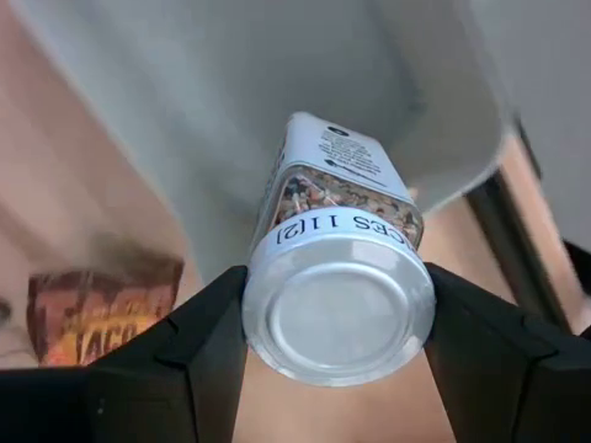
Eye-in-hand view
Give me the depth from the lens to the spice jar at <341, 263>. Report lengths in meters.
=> 0.085
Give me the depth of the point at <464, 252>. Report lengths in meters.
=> 0.256
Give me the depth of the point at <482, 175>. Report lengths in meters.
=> 0.158
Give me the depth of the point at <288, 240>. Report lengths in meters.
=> 0.088
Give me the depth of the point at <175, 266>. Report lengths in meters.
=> 0.240
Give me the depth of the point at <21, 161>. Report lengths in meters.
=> 0.218
